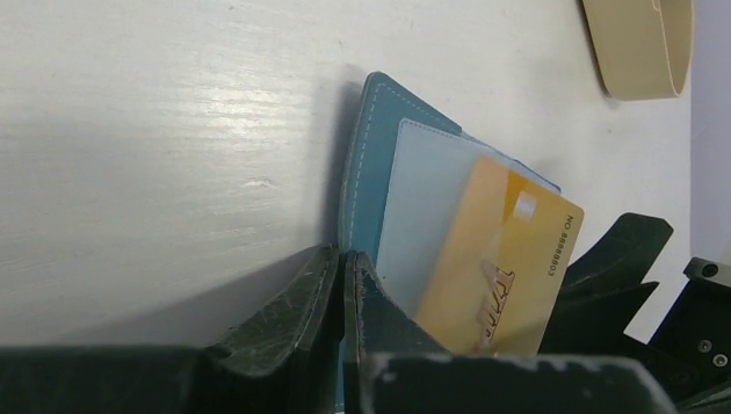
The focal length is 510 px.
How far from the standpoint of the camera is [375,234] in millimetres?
155

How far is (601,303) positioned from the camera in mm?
198

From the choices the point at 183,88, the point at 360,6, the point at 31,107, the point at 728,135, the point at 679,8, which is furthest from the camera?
the point at 728,135

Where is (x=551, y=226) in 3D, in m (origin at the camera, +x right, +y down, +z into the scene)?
(0.067, 0.007, 0.182)

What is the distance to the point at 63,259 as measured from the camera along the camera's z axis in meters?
0.100

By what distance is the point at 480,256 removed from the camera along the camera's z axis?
0.569ft

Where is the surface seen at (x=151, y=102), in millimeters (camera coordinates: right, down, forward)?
(-48, -24, 113)

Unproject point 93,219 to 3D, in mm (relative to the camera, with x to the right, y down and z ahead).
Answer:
(-57, 3, 104)

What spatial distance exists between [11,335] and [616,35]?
1.130ft

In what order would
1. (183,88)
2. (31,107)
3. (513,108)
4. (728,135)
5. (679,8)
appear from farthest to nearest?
(728,135) > (679,8) > (513,108) > (183,88) > (31,107)

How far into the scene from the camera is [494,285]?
0.579ft

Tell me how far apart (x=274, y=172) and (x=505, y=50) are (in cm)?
15.2

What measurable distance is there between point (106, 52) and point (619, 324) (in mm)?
202

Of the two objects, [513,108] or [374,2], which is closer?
[374,2]

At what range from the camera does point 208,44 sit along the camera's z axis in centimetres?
12.3

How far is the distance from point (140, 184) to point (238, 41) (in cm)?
4.6

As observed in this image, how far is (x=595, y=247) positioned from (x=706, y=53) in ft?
1.833

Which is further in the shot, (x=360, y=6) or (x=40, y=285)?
(x=360, y=6)

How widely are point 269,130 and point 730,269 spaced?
7.41 inches

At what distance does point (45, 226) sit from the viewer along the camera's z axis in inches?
3.84

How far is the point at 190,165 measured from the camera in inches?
4.74

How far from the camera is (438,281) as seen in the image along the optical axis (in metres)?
0.168
